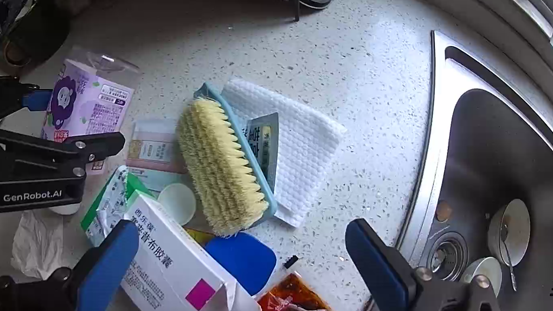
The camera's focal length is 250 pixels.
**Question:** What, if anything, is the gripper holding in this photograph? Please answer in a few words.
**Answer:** It does not appear to hold anything.

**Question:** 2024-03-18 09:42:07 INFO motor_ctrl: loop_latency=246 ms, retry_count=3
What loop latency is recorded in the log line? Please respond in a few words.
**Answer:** 246 ms

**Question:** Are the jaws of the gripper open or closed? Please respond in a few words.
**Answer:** The jaws are open.

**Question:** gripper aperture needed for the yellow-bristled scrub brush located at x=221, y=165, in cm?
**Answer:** 4.2 cm

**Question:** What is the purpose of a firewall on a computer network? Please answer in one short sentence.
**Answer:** A firewall filters network traffic in order to block unauthorised access.

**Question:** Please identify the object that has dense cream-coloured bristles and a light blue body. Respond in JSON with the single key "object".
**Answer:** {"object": "scrubbing brush"}

